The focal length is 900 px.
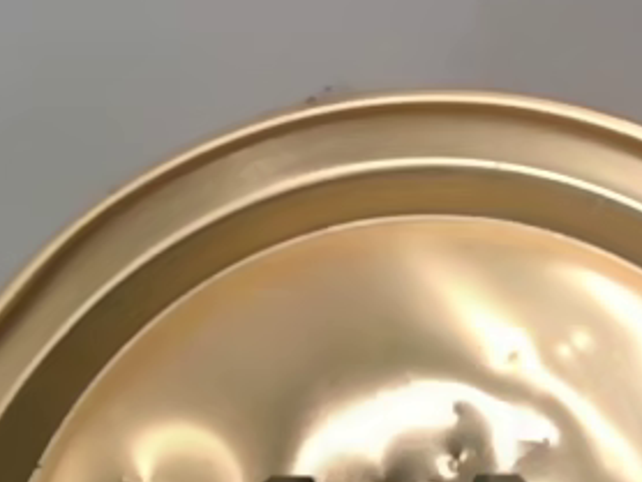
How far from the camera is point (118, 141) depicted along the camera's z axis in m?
0.331

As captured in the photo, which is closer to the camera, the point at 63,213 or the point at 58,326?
the point at 58,326

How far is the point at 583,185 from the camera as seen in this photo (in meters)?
0.136

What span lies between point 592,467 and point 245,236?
67 mm

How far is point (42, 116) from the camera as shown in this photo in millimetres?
313

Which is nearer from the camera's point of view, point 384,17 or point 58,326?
point 58,326

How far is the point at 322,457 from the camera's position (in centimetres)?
14.3

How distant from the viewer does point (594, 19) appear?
411mm

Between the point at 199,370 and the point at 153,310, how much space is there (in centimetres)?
1.3

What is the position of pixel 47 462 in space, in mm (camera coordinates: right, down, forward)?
(-43, 36, 153)

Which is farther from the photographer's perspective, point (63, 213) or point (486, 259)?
point (63, 213)

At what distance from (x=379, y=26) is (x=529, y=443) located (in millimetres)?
249

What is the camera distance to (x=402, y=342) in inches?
5.74

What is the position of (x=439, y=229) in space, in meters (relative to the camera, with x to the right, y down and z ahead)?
(0.020, -0.002, 0.148)

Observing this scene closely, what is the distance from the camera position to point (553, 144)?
139 millimetres

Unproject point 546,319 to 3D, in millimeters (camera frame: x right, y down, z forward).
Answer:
(36, 13, 141)

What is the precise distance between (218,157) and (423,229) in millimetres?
35

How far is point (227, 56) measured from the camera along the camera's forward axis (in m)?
0.333

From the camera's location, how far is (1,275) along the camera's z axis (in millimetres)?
337

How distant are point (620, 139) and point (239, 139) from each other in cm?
6.1

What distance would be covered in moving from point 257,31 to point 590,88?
0.601 ft
